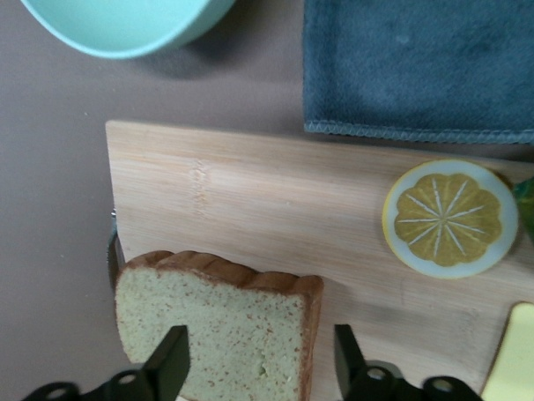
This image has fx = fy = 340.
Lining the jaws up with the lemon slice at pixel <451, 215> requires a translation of 89 millimeters to the right and 59 millimeters up.
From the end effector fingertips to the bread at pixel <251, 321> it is 40 millimeters.
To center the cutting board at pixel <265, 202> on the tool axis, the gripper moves 1 millimeter to the right and 62 millimeters up.
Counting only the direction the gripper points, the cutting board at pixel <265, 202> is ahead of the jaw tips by 37 millimeters.
